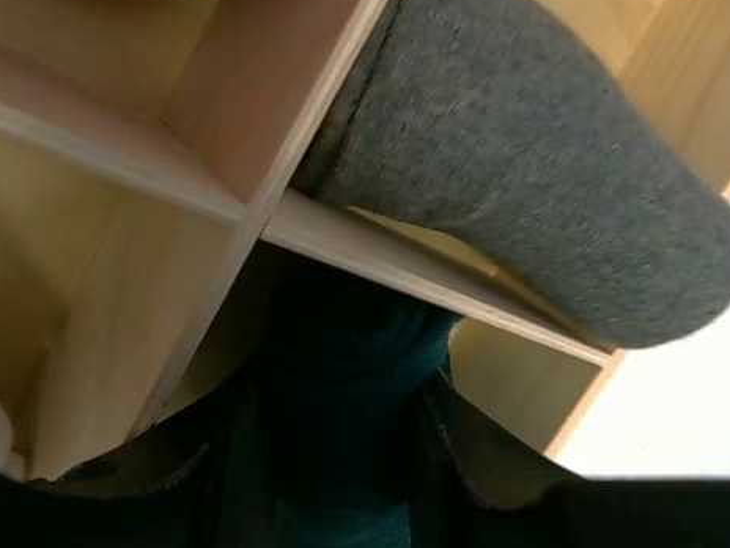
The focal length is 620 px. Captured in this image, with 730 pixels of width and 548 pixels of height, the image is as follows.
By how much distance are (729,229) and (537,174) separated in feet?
0.158

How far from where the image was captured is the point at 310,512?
12.8 cm

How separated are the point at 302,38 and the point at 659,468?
33.9 cm

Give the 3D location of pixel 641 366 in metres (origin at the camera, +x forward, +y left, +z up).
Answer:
(0.271, -0.123, -0.041)

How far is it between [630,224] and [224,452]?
0.086 meters

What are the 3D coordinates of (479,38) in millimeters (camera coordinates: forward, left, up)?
(101, -19, 38)

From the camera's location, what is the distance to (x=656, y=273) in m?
0.125

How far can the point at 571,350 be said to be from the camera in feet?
0.473

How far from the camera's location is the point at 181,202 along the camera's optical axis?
0.266 feet

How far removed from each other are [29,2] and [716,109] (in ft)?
0.507

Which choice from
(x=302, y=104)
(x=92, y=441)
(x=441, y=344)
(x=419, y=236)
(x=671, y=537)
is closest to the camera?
(x=671, y=537)

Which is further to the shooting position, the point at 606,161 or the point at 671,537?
the point at 606,161

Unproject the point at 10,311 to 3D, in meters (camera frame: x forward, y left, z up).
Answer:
(0.122, 0.071, -0.007)

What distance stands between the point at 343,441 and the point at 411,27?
0.248ft

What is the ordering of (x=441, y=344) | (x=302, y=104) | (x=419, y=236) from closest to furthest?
(x=302, y=104) → (x=441, y=344) → (x=419, y=236)

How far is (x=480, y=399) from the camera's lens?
182 mm

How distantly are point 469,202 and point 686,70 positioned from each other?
93 mm

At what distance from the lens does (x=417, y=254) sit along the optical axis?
13.1 centimetres

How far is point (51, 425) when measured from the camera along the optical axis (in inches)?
4.69

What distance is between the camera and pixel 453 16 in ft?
0.322

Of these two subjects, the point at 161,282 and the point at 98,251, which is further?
the point at 98,251

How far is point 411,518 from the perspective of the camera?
0.419 ft

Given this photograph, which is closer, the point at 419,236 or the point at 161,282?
the point at 161,282
